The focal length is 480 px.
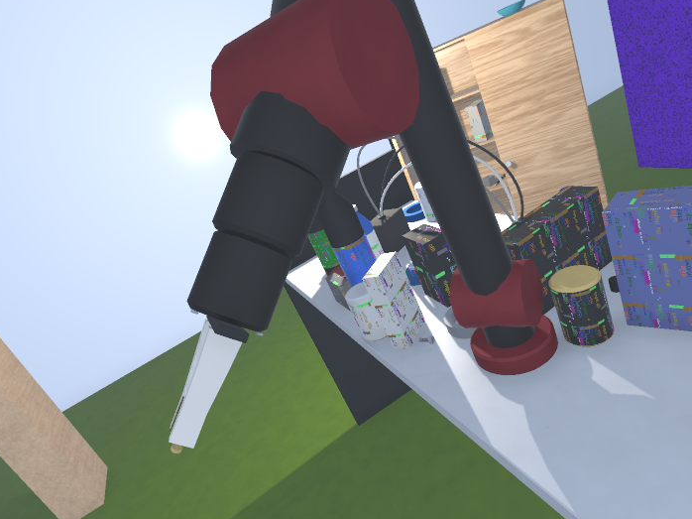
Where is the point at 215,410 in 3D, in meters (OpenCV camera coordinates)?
(-0.655, 0.758, 2.405)

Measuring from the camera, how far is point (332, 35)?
0.282 metres

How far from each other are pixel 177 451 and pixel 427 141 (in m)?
0.466

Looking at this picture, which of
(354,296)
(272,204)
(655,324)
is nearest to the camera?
(272,204)

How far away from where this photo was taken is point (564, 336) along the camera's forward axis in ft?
2.560

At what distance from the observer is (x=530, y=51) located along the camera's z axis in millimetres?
1915

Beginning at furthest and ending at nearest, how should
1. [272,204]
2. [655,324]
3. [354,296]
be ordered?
[354,296]
[655,324]
[272,204]

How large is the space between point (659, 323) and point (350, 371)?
122.0 cm

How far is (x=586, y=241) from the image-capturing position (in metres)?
0.886

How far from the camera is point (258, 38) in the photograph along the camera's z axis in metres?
0.322

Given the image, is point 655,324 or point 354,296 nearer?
point 655,324

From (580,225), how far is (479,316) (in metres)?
0.287

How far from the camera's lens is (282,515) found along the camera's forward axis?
1.627 m

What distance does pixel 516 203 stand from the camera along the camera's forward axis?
87.61 inches

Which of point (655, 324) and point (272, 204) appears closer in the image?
point (272, 204)

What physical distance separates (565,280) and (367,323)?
1.323ft

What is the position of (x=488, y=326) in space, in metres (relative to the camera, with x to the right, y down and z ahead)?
(0.228, 0.108, 0.772)

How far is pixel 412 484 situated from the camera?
1.521 meters

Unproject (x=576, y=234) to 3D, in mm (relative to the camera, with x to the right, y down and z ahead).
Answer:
(414, -44, 871)

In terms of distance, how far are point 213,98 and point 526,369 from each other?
2.039 ft

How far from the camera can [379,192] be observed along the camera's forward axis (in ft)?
5.613

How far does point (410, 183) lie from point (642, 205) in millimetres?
1338
